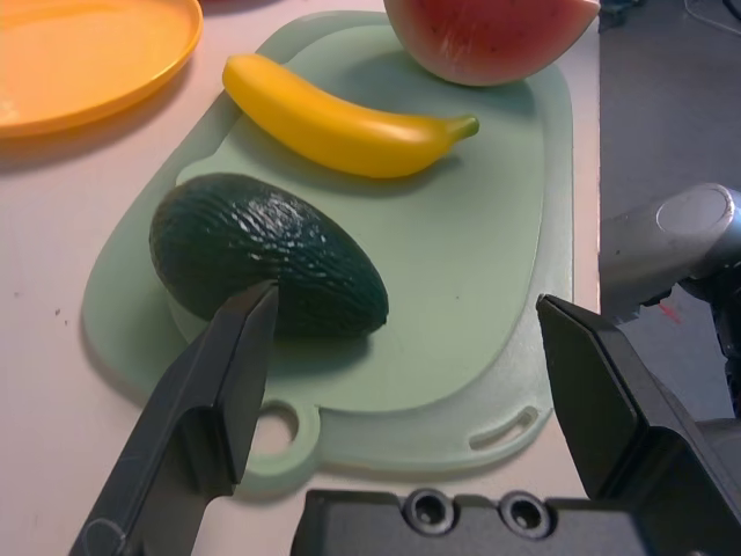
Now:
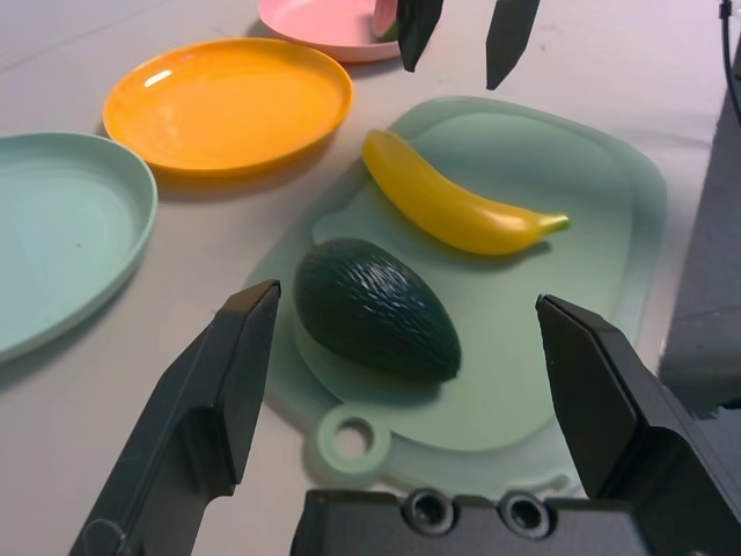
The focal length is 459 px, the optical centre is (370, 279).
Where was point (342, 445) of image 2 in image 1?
[260, 440]
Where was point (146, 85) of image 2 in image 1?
out of view
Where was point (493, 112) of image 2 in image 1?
[371, 24]
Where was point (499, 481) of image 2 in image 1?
[457, 434]
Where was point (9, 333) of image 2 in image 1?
out of view
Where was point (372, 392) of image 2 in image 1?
[285, 364]
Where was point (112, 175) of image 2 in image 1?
out of view
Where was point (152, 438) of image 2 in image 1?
on the gripper
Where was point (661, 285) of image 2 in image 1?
[585, 181]
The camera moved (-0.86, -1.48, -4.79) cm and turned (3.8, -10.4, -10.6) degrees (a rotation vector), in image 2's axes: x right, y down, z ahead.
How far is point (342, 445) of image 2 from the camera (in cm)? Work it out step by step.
In image 1: (260, 440)
Lens distortion: small
Without the rotation = (260, 440) rotated by (-3.8, 10.4, 10.6) degrees = (313, 454)
Shift in x = 313 - 342 = -29 px
Pixels from centre = 313 - 370 = -57 px
Depth = (focal length × move right - pixels from centre × move ahead) / shift = (459 × (-0.86) - (-57) × (-4.79)) / (-29) = (-394.74 - 273.03) / (-29) = -667.77 / (-29) = 23.0 cm
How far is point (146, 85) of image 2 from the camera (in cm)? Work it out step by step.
In image 1: out of view, so can't triangulate
Depth ≈ 39.4 cm
